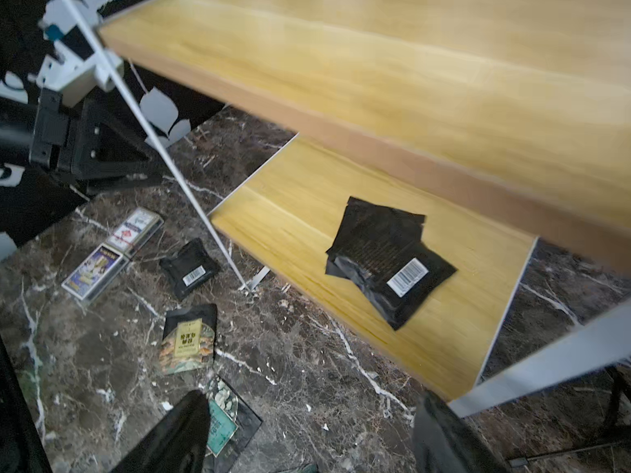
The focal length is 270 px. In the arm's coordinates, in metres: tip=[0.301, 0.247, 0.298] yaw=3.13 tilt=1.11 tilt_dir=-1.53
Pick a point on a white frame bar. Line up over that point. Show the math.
White frame bar: at (576, 356)
Where the gripper would land: (331, 446)
Error right in the picture: about 0.088 m
Error up in the picture: about 0.010 m
Picture right, in the arm's axes = (cos(yaw), sin(yaw)) = (cos(3.13), sin(3.13)) = (-1.000, 0.012)
Picture up, in the arm's axes = (-sin(yaw), cos(yaw)) = (-0.012, -1.000)
Move = error right * picture right + error up * picture up = 0.088 * (-1.000, 0.012) + 0.010 * (-0.012, -1.000) = (-0.088, -0.009) m
Target = tip + move = (0.301, 0.247) + (-0.088, -0.009) = (0.213, 0.238) m
Length of the move = sqrt((-0.088)^2 + (-0.009)^2) = 0.088 m
Already lined up (within 0.02 m)? 0.088 >= 0.02, so no
